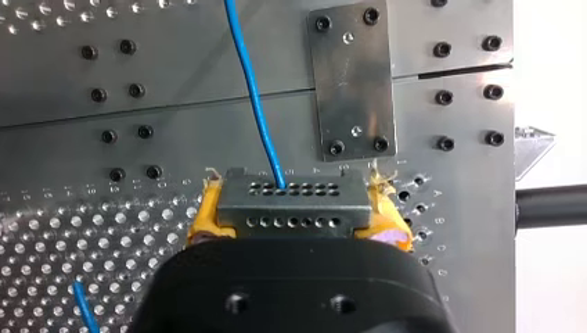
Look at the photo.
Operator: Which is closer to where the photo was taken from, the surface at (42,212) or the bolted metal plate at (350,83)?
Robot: the bolted metal plate at (350,83)
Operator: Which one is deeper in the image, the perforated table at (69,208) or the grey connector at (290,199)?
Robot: the perforated table
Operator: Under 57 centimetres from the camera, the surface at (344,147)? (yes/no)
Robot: yes
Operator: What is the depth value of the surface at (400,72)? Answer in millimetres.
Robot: 296 millimetres
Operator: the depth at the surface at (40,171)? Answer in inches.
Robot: 13.3 inches
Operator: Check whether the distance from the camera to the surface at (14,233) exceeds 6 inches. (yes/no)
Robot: yes
